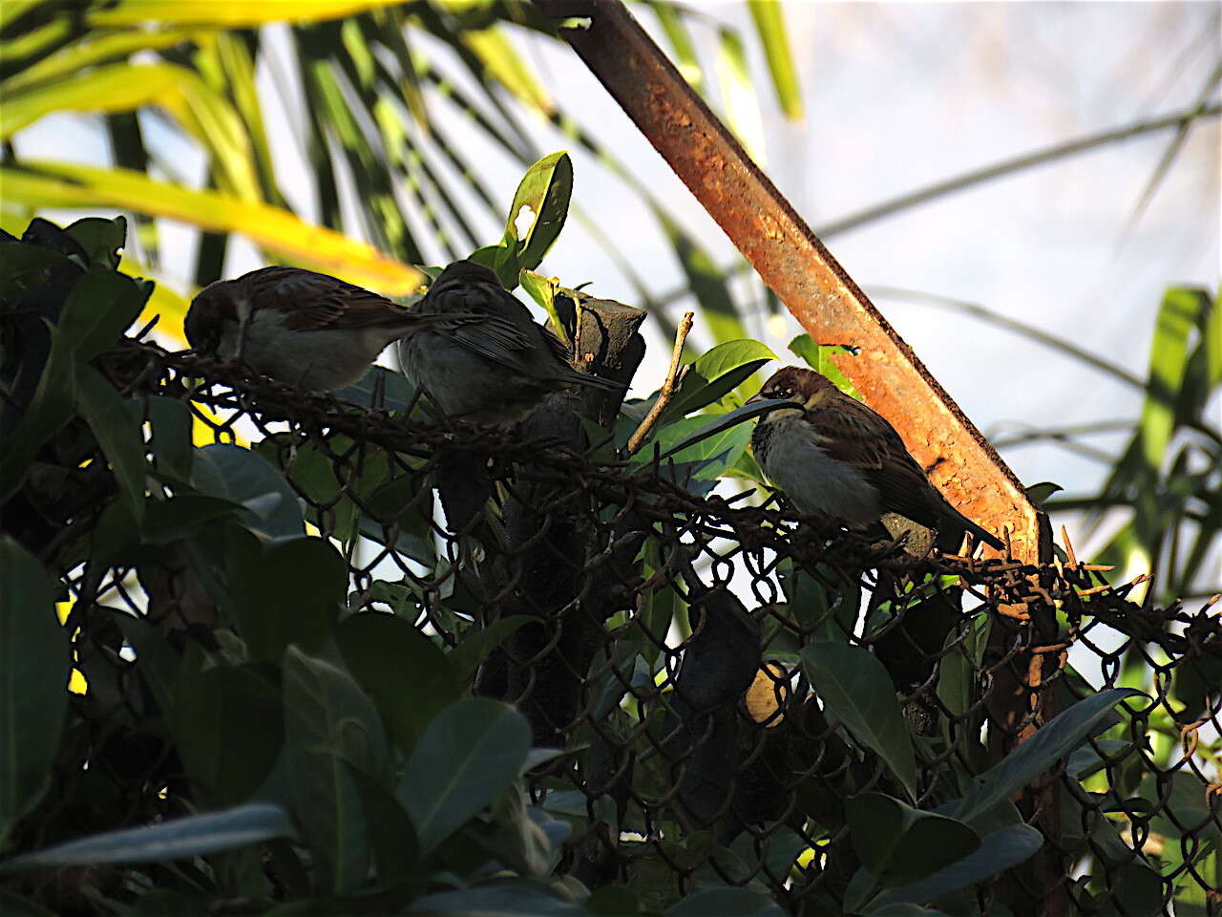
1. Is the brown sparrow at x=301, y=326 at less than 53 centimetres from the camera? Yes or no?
no
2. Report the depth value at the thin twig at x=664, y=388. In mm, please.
903
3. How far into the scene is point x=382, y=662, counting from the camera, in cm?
64.2
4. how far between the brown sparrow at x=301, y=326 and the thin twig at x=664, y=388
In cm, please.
25.0
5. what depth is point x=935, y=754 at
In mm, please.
886
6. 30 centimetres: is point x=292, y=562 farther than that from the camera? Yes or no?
yes
